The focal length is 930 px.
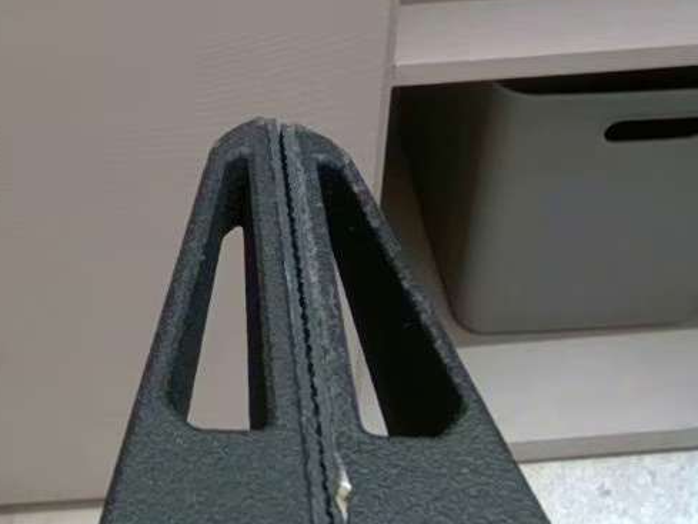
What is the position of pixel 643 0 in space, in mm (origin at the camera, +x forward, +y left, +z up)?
(631, -189, 172)

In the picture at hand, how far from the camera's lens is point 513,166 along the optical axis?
2.638ft

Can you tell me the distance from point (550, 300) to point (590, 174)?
167 millimetres

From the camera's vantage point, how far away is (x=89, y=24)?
19.17 inches

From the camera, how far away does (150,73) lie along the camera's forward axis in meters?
0.52

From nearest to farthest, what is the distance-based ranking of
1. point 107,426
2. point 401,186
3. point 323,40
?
point 323,40, point 107,426, point 401,186

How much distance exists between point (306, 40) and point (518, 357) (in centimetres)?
51.7

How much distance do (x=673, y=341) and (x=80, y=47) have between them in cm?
70.0

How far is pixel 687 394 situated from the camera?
94.5 centimetres

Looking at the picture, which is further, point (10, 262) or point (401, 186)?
point (401, 186)

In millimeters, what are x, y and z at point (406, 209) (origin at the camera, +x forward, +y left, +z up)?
(1027, -57, 59)

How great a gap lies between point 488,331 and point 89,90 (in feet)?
1.83

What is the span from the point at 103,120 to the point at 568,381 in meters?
0.57

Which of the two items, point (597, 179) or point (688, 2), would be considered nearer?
point (688, 2)

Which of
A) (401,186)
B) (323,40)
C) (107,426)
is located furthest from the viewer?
(401,186)

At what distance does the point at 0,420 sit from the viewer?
73.7cm

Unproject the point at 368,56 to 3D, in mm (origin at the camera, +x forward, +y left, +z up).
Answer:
(543, -10, 120)

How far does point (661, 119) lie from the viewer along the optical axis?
2.670 feet

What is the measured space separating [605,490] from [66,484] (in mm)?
489

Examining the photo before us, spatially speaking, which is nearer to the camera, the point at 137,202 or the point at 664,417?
the point at 137,202

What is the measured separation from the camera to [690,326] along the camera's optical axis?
39.33 inches

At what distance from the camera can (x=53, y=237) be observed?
0.60 m

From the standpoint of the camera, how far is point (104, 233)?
60.4 centimetres
